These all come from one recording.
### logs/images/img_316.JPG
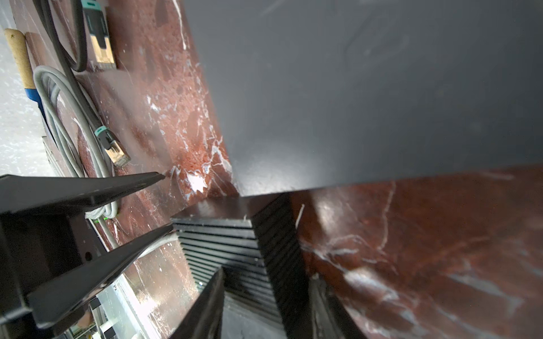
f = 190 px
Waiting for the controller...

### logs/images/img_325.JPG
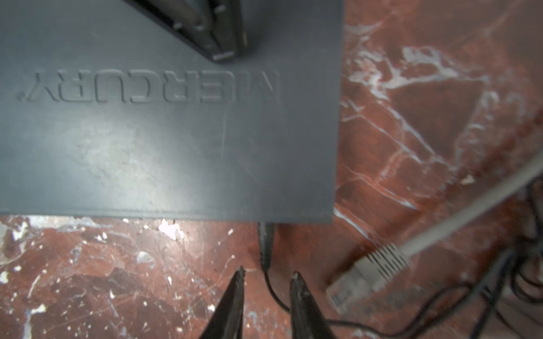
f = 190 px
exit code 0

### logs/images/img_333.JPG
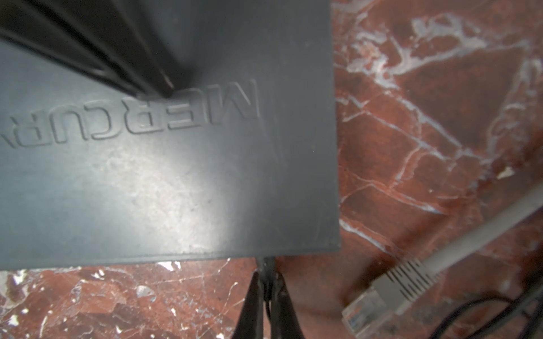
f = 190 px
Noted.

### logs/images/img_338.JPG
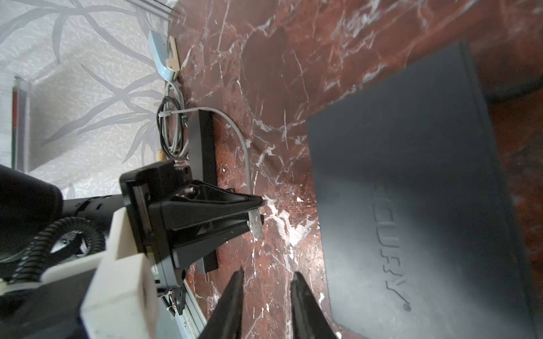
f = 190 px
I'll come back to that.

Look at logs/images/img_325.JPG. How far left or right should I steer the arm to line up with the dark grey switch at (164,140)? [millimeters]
43mm left
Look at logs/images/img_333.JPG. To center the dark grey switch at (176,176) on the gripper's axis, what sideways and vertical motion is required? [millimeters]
32mm left, 54mm up
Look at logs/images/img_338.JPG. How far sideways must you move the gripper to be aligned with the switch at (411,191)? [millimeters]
87mm right
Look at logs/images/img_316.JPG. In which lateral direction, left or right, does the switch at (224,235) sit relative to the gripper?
left
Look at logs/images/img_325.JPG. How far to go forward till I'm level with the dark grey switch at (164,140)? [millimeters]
~19mm
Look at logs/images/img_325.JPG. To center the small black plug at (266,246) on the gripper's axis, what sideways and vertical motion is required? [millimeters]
2mm right, 9mm up
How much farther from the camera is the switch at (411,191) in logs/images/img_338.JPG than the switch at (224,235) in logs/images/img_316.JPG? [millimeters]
26mm
